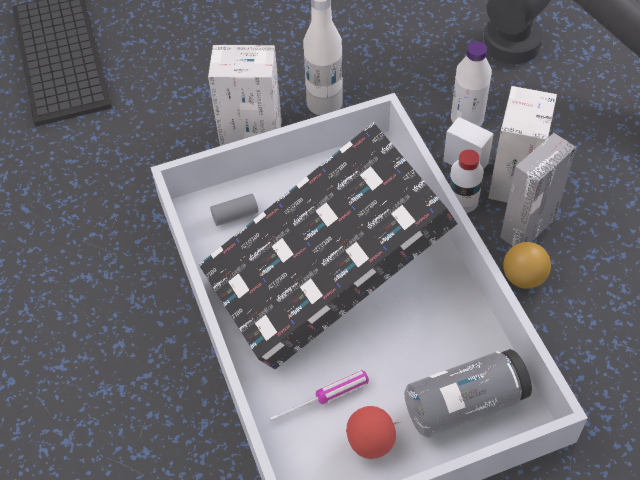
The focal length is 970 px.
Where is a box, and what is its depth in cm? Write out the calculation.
Pixel: (325, 246)
Edge pixels: (233, 318), (416, 172)
Apparent size = sqrt((416 - 233)**2 + (318 - 172)**2) = 234 px
Physical size ~ 31.8 cm
Distance from the camera = focal length * physical size / apparent size = 970 * 31.8 / 234 = 131.8 cm
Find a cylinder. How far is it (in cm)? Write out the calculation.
Pixel: (234, 209)
Edge pixels: (212, 216), (256, 202)
Apparent size = sqrt((256 - 212)**2 + (216 - 202)**2) = 46 px
Physical size ~ 7.0 cm
Distance from the camera = focal length * physical size / apparent size = 970 * 7.0 / 46 = 147.6 cm
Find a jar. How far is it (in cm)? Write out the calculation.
Pixel: (467, 392)
Edge pixels: (409, 414), (527, 370)
Apparent size = sqrt((527 - 409)**2 + (414 - 370)**2) = 126 px
Physical size ~ 16.3 cm
Distance from the camera = focal length * physical size / apparent size = 970 * 16.3 / 126 = 125.5 cm
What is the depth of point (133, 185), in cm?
153.5
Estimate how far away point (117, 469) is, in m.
1.26
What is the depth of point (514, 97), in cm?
140.5
